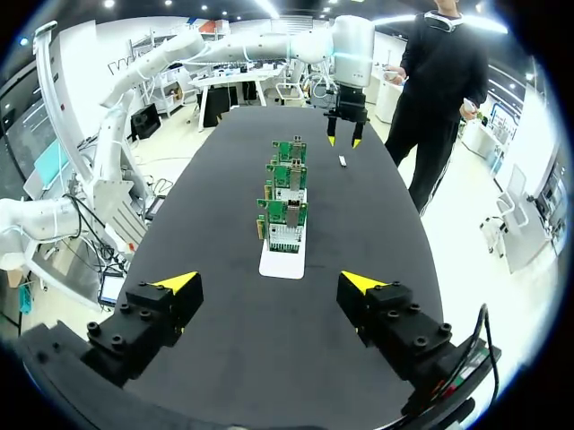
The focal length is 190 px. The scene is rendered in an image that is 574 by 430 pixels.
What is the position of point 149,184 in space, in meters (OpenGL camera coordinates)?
(-1.382, 0.271, -1.726)

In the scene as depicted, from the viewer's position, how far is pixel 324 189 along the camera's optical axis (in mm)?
458

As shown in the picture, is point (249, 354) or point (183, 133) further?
point (183, 133)

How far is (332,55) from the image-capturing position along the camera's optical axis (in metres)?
0.320

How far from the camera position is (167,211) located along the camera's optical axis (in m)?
0.429

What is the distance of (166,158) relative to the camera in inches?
79.99

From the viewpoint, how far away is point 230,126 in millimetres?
718

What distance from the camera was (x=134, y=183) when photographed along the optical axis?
1.317 m

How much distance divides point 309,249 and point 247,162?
320 mm

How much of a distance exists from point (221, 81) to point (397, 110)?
2041 millimetres

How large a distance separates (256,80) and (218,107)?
726 mm

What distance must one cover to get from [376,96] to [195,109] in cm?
356.5

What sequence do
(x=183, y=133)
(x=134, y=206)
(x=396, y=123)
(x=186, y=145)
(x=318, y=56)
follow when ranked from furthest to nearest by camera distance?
(x=183, y=133) → (x=186, y=145) → (x=134, y=206) → (x=396, y=123) → (x=318, y=56)

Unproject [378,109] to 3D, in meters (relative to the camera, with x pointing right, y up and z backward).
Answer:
(1.796, 1.753, -2.664)

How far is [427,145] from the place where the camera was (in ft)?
2.422

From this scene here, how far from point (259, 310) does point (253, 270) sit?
0.250 feet

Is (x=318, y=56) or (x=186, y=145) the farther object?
(x=186, y=145)

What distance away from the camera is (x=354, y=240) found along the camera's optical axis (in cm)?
35.9

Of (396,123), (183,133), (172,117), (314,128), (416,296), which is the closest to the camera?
(416,296)

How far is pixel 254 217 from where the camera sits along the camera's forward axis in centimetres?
41.0

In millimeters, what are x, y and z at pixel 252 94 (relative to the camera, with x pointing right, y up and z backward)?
(-442, 2137, -3062)

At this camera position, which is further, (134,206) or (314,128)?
(134,206)

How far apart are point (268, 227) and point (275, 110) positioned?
727 mm
